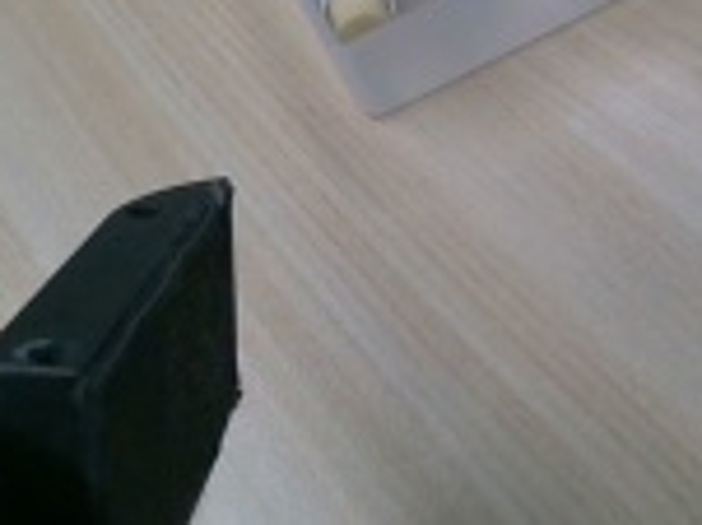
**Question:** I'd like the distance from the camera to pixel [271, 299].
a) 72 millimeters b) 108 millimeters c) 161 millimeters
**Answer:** c) 161 millimeters

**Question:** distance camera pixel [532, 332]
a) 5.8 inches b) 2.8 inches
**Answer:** a) 5.8 inches

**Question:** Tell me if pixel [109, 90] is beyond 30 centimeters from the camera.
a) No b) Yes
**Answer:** a) No

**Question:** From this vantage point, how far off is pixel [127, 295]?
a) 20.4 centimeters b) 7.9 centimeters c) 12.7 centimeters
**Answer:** b) 7.9 centimeters

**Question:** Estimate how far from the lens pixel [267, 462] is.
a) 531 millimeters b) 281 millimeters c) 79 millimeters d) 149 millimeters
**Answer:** d) 149 millimeters

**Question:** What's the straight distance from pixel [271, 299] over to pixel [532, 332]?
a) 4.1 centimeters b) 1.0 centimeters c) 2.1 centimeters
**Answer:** a) 4.1 centimeters

